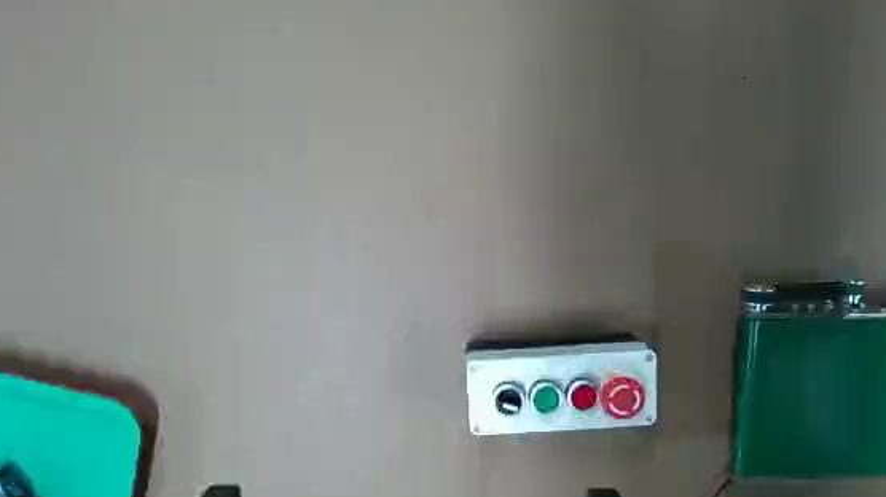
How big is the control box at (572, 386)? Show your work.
True span ≈ 16.8 cm
Edge pixels: (467, 391), (655, 383)
Span in the image = √((655 − 467)² + (391 − 383)²) = 188 px
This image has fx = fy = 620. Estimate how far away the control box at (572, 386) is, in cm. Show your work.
Distance = focal length × true span ÷ span in the image = 620 × 16.8 ÷ 188 = 55.4 cm
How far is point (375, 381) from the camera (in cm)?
62.7
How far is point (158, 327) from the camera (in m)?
0.620
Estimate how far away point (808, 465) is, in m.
0.569
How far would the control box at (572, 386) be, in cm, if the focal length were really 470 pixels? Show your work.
Distance = focal length × true span ÷ span in the image = 470 × 16.8 ÷ 188 = 42.0 cm
